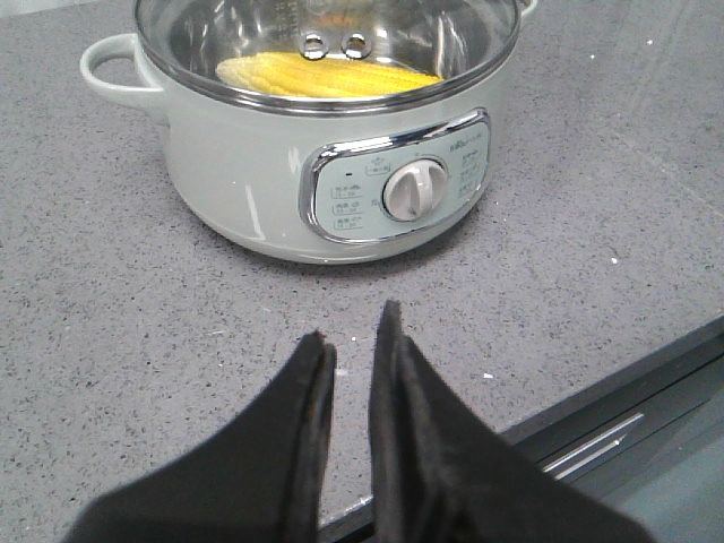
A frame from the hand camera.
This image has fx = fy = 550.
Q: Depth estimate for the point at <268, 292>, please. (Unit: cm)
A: 36.8
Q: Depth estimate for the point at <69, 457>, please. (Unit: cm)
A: 29.2
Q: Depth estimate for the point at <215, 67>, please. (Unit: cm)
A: 40.2
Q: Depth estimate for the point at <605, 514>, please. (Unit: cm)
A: 6.2
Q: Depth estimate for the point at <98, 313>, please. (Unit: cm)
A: 35.4
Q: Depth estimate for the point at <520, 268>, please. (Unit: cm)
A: 38.5
